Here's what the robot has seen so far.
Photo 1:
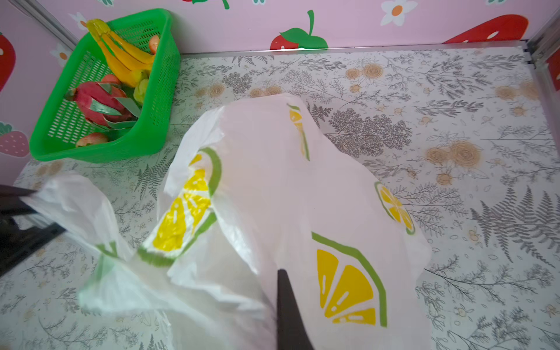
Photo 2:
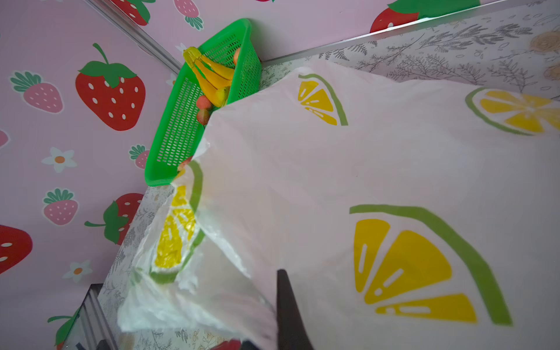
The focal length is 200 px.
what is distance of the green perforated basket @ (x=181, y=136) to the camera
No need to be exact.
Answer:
0.52m.
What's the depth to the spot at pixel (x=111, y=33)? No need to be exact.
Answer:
0.56m.
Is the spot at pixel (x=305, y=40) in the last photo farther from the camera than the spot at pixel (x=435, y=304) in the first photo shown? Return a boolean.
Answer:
True
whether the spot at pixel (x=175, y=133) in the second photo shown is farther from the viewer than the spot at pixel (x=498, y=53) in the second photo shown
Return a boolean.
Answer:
True
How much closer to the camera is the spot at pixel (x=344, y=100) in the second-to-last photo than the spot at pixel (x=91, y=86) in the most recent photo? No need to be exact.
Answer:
0.15m.
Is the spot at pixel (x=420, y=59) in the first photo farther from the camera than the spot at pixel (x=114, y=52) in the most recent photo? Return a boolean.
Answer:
False
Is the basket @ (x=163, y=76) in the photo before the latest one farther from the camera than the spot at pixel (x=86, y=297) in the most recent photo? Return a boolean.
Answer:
False
